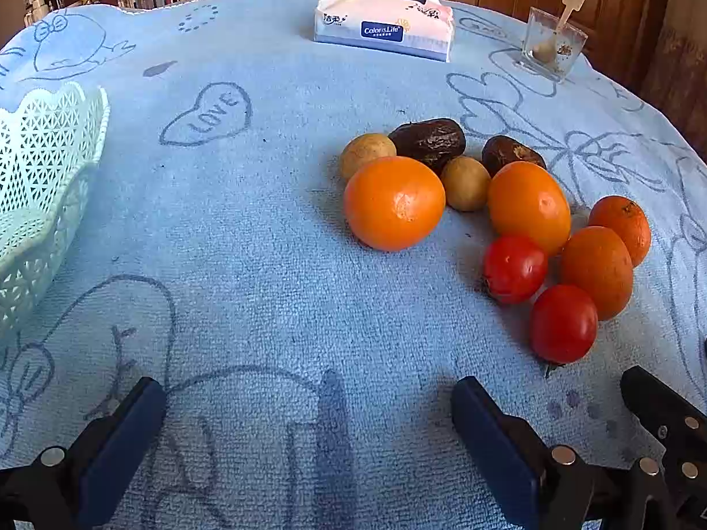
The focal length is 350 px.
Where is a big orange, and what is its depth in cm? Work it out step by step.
Position in the image: (393, 200)
Opposite edges: (359, 169), (426, 235)
Span in the image = sqrt((426 - 359)**2 + (235 - 169)**2) = 94 px
Actual span ~ 3.5 cm
Depth = focal length * actual span / span in the image = 350 * 3.5 / 94 = 13.0 cm
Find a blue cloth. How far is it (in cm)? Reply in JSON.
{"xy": [310, 496], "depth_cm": 8.7}
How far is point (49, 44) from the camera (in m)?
0.254
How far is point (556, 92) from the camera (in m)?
0.244
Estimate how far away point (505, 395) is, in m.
0.104
